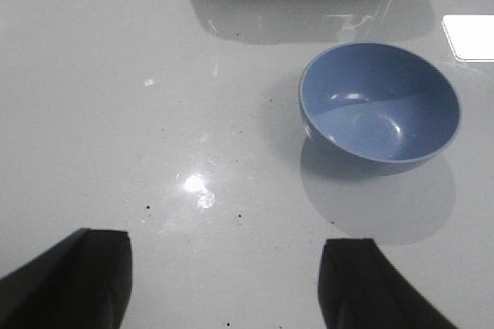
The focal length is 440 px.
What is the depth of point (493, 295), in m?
0.34
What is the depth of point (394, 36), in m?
0.50
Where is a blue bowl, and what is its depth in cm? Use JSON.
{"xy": [380, 110], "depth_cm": 42.7}
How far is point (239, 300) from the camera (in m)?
0.33
